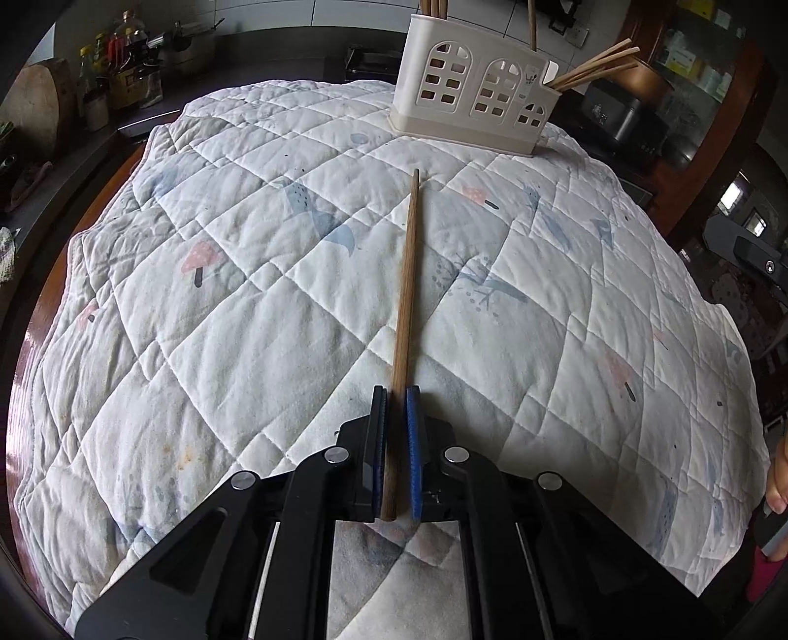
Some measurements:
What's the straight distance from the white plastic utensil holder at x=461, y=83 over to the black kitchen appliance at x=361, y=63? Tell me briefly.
Best guess: 504 millimeters.
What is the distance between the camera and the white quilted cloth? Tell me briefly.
The depth is 138 millimeters.
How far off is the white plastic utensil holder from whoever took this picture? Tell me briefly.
Maybe 237 millimeters.
